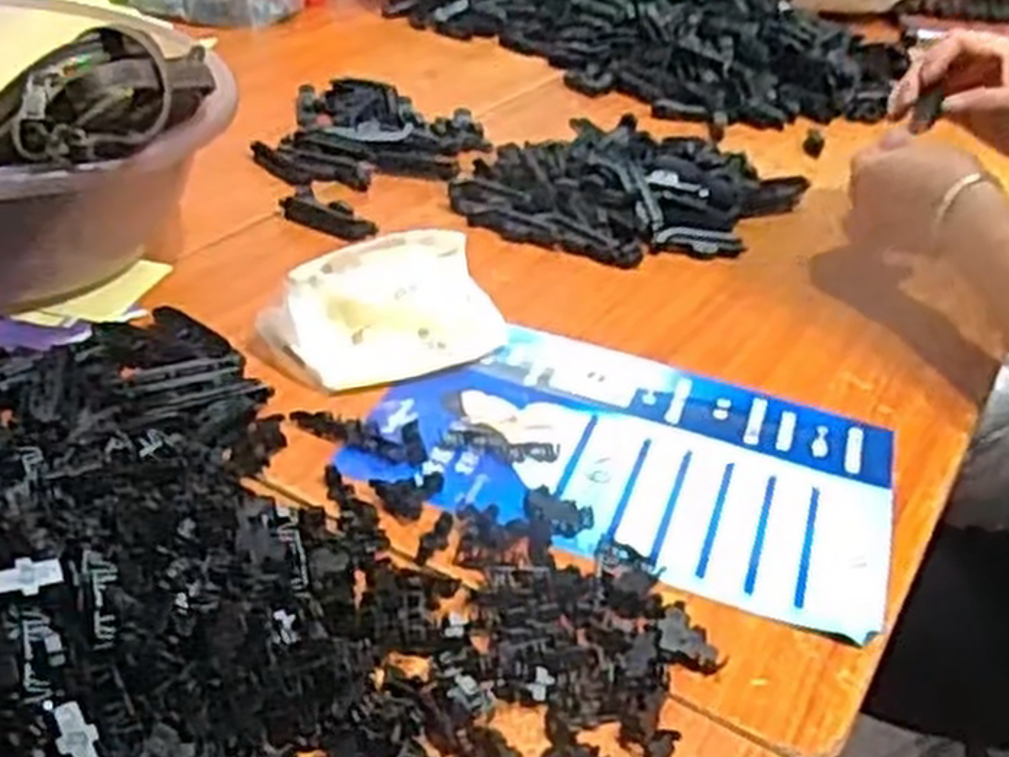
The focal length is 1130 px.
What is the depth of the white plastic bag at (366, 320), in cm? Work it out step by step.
Edge pixels: (263, 348), (479, 285)
Actual size ≈ 13.9 cm
Apparent size = √((479 − 263)² + (348 − 285)²) = 225 px
Depth = focal length × actual size ÷ apparent size = 1130 × 13.9 ÷ 225 = 69.8 cm
